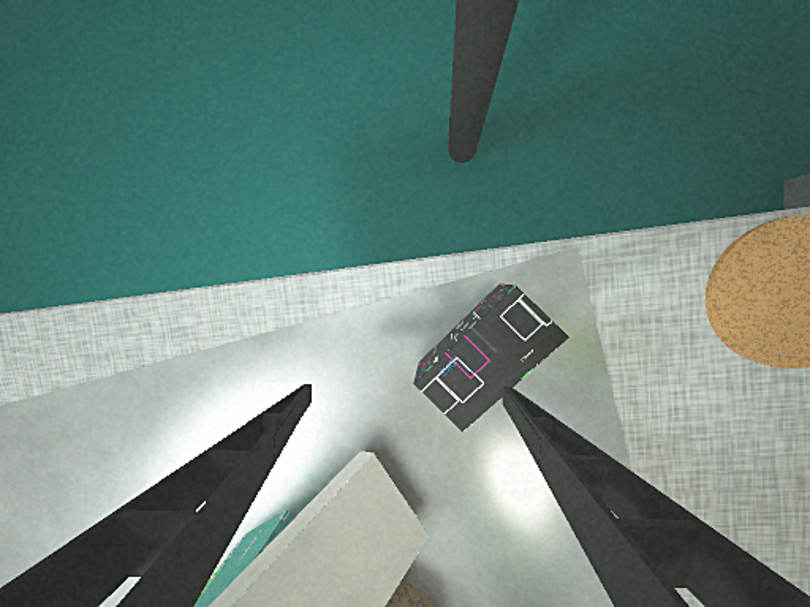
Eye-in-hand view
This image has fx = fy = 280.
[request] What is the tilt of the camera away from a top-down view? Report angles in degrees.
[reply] 9
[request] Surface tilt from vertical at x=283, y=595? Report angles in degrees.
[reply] 43
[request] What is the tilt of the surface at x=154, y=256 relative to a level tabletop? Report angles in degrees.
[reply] 0
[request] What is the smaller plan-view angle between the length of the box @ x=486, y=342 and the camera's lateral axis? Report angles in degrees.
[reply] 46
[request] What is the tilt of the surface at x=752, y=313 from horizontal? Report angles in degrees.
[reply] 0
